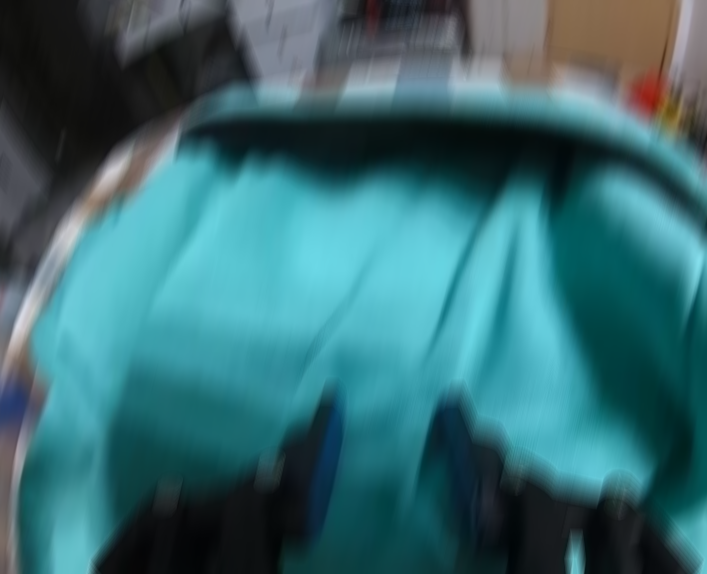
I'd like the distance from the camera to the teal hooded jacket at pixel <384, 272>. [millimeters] 153
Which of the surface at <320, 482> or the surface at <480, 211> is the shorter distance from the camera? surface at <320, 482>
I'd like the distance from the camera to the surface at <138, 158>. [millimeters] 385
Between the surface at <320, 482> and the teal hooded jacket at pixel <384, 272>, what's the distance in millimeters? 97
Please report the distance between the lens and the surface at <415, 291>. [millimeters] 144
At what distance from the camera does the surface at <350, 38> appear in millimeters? 879
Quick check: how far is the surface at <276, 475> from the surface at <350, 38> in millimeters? 1139
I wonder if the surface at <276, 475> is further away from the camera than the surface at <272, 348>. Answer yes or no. no
